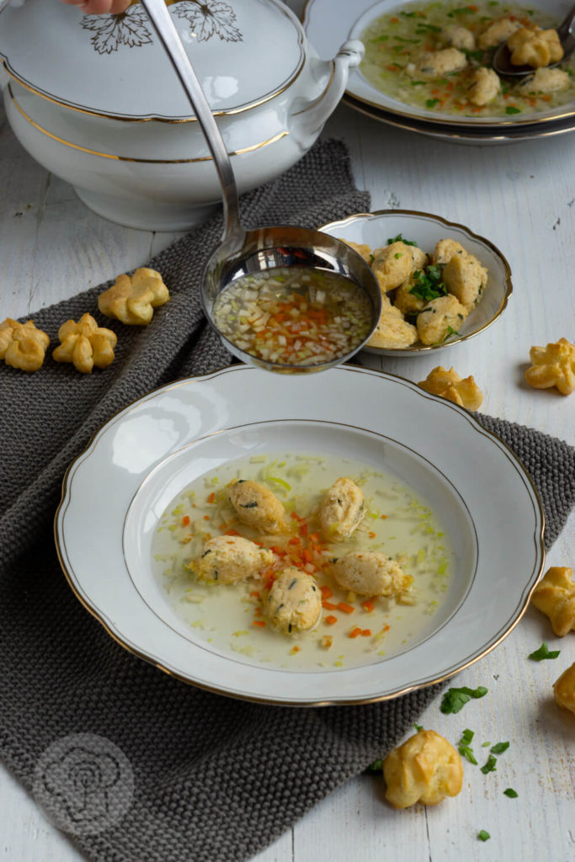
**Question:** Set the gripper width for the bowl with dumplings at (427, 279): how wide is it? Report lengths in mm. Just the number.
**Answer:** 108

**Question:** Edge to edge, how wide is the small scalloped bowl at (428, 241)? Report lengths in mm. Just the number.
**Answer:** 110

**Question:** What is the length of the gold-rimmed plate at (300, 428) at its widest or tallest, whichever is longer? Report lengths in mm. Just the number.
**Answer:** 250

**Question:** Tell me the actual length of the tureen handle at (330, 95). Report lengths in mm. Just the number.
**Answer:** 73

